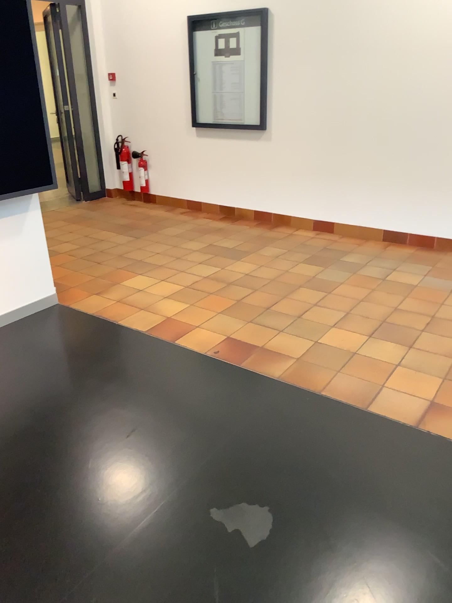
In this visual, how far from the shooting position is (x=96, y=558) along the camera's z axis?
5.60ft

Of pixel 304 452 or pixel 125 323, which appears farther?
pixel 125 323

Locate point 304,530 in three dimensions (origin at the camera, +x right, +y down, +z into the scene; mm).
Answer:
(283, 847, 1800)

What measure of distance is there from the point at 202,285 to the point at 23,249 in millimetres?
1335

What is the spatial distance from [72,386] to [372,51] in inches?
150

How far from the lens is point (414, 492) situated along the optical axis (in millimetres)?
1955

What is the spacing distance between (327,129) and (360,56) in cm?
69

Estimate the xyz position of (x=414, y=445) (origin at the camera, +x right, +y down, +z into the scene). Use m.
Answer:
(0.84, 0.66, 2.21)

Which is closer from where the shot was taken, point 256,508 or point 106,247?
point 256,508

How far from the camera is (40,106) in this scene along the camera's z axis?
2.96 metres

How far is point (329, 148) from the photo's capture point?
16.3 feet

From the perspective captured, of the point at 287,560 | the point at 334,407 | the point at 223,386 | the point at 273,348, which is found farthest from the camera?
the point at 273,348

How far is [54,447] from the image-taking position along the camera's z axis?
7.28 ft

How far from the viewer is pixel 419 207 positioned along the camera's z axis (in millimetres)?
4688

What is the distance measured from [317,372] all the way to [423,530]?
1.09m

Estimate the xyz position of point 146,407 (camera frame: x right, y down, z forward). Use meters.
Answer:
(-0.40, 0.56, 2.50)

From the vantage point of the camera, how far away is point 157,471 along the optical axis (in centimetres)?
208

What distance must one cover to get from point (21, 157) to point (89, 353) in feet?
4.02

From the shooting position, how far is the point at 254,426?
2350mm

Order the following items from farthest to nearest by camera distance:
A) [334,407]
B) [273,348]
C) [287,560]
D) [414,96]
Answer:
1. [414,96]
2. [273,348]
3. [334,407]
4. [287,560]

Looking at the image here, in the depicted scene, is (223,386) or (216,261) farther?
(216,261)

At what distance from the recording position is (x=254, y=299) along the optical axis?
12.1ft

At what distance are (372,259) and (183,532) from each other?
3257mm
